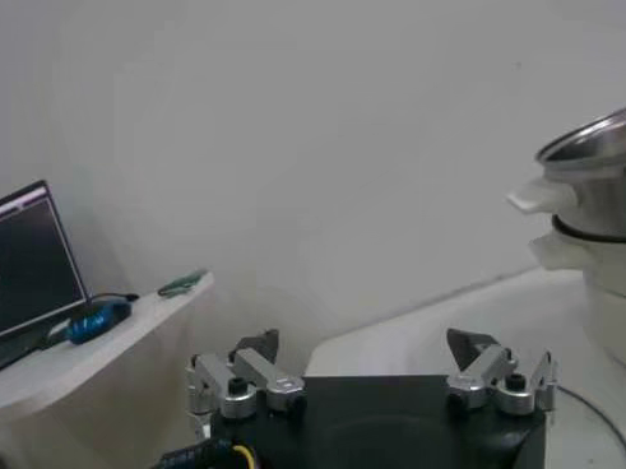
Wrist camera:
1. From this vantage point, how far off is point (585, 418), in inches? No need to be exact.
In this image, the depth of point (585, 418) is roughly 14 inches.
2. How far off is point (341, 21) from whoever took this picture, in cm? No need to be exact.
From the viewpoint of this photo, point (341, 21) is 66 centimeters away.
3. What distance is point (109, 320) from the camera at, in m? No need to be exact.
Point (109, 320) lies at roughly 0.53 meters from the camera.
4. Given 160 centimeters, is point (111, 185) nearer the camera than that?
Yes.
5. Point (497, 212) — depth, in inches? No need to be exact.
The distance between the lens and point (497, 212) is 27 inches.
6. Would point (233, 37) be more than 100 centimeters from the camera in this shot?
No.
